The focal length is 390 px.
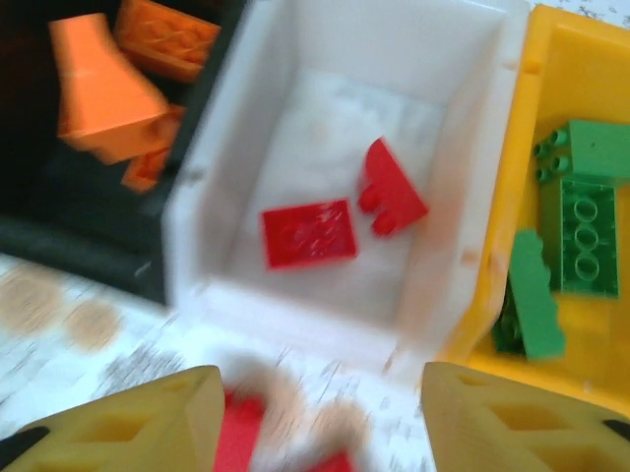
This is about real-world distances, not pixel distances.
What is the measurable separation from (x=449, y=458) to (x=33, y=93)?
25.0cm

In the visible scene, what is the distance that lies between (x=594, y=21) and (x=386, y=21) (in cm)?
9.5

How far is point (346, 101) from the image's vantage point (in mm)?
243

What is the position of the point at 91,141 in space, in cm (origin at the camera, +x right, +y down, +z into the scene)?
(-10.7, -4.4, 17.9)

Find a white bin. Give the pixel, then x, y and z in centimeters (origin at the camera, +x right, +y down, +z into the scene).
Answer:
(295, 313), at (-1.0, 3.5, 17.4)

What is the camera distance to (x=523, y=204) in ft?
0.75

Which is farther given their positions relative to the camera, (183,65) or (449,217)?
(183,65)

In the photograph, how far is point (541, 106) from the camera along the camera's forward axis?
0.22 m

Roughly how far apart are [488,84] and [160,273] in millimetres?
165

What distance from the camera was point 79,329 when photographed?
211 millimetres

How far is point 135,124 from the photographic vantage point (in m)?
0.18

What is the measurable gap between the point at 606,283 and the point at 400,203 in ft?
0.39

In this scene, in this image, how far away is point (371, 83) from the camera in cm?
24.5

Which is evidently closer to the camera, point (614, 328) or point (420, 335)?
point (420, 335)

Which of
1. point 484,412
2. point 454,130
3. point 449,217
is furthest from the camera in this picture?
point 454,130

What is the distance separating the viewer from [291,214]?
0.20 metres

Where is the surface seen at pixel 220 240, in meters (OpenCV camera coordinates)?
(-0.047, 0.002, 0.189)

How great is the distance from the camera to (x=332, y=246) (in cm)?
19.9
